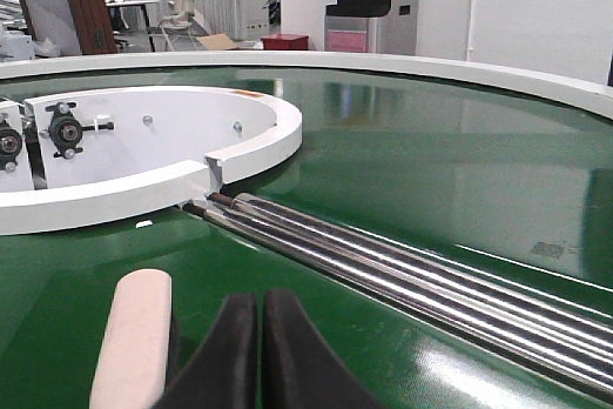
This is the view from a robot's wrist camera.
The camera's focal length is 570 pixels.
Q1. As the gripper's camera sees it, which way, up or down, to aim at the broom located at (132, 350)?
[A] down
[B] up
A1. [A] down

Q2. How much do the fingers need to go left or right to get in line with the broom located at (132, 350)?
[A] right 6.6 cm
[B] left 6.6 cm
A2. [B] left 6.6 cm

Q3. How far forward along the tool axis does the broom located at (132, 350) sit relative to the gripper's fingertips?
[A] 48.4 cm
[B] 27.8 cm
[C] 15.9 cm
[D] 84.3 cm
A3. [C] 15.9 cm

